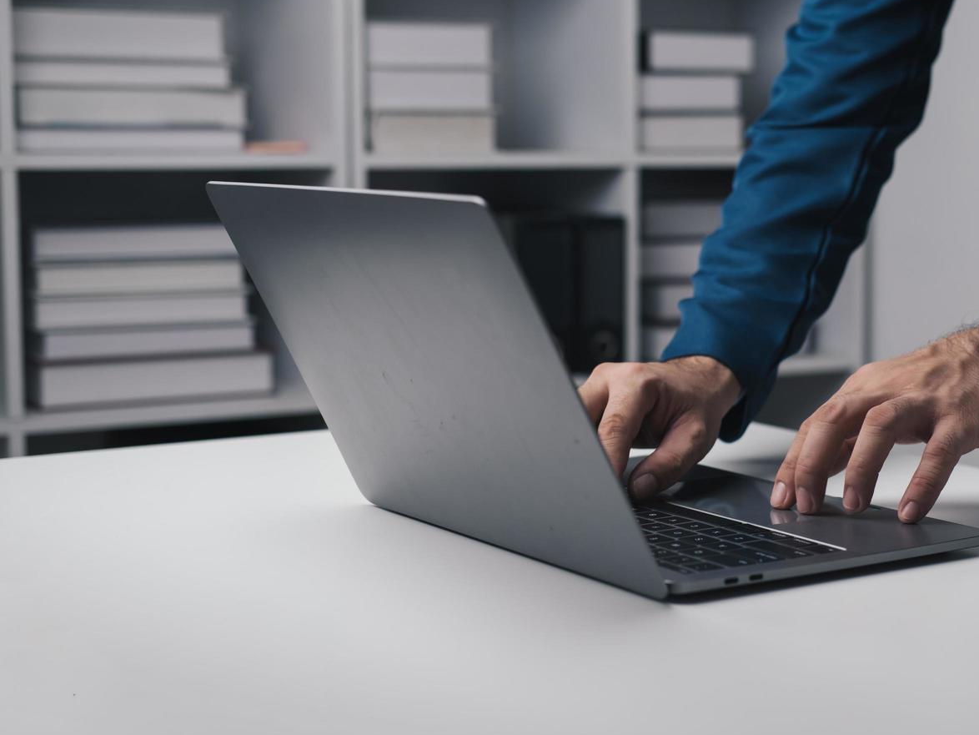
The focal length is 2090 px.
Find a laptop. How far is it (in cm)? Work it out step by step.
Pixel: (503, 403)
Opposite edges: (208, 195), (975, 544)
Size in the image = √((975 - 208)² + (544 - 195)²) = 843 px
True size ≈ 41.9 cm
Depth = focal length × true size / size in the image = 2090 × 41.9 / 843 = 103.9 cm
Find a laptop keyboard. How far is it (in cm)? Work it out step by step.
Pixel: (715, 539)
Opposite edges: (639, 525), (835, 551)
Size in the image = √((835 - 639)² + (551 - 525)²) = 198 px
True size ≈ 10.0 cm
Depth = focal length × true size / size in the image = 2090 × 10.0 / 198 = 105.6 cm
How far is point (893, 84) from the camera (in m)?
1.40
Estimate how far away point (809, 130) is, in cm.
138.1
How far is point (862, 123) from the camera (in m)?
1.39
